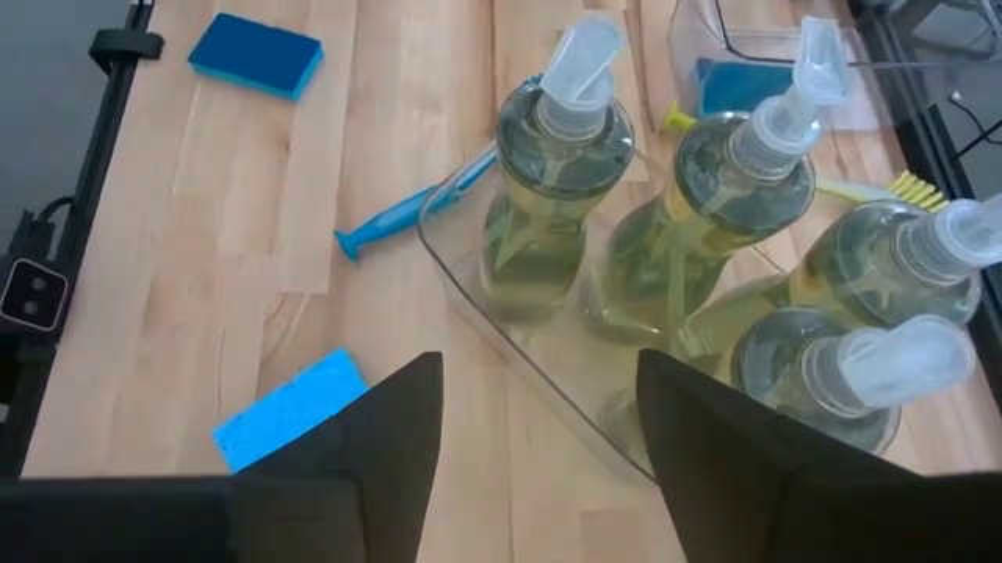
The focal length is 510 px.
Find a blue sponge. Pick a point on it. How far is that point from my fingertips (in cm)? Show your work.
Where the fingertips would meet: at (546, 371), depth ≈ 10.9 cm
Blue sponge: at (248, 53), depth ≈ 46.3 cm
Forward = object depth − fingertip depth = 46.3 − 10.9 = 35.4 cm
Right of the fingertips ≈ -23.9 cm
Down from the fingertips ≈ -23.1 cm
Total distance = √(forward² + right² + down²) = √(35.4² + (-23.9)² + (-23.1)²) = 48.6 cm
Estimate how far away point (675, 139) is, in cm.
47.0
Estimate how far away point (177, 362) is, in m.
0.37
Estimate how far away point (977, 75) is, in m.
0.41
